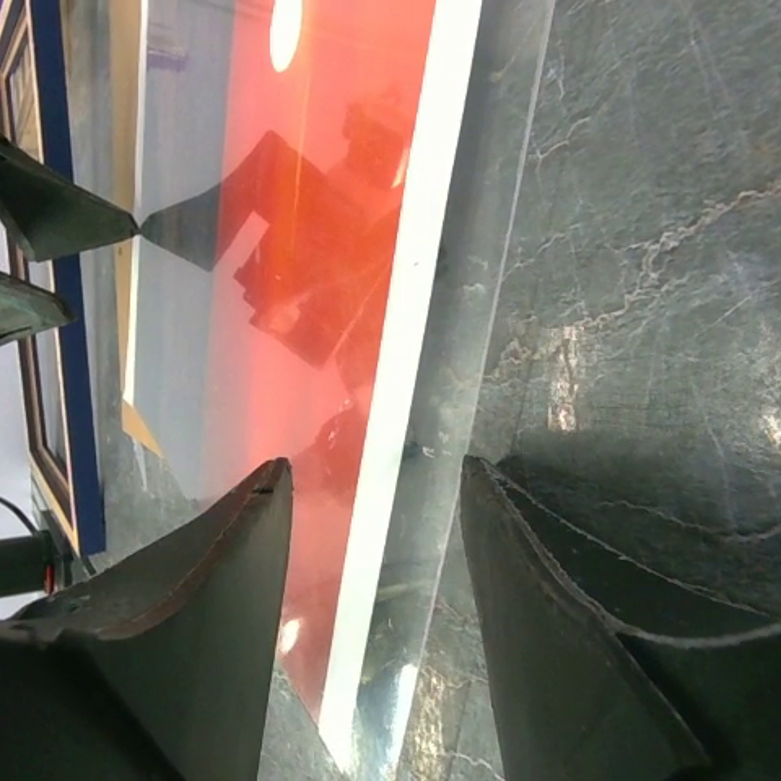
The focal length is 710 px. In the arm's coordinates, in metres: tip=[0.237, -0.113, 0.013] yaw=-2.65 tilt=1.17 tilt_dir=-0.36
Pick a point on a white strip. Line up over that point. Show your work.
White strip: pixel (449, 39)
Spot straight below the gripper: (448, 463)
Gap right in the image: about 0.001 m
Gap up in the image: about 0.090 m
Image right, in the arm's axes = (cos(yaw), sin(yaw)) = (cos(-2.65), sin(-2.65)) = (-0.882, -0.472)
Image up, in the arm's axes = (-sin(yaw), cos(yaw)) = (0.472, -0.882)
Move = gap right * image right + gap up * image up = 0.001 * (-0.882, -0.472) + 0.090 * (0.472, -0.882) = (0.042, -0.080) m
New position = tip + move = (0.237, -0.113) + (0.042, -0.080) = (0.279, -0.193) m
Length of the move = sqrt(0.042^2 + (-0.080)^2) = 0.090 m
Lined up already (within 0.02 m)? 0.090 >= 0.02, so no
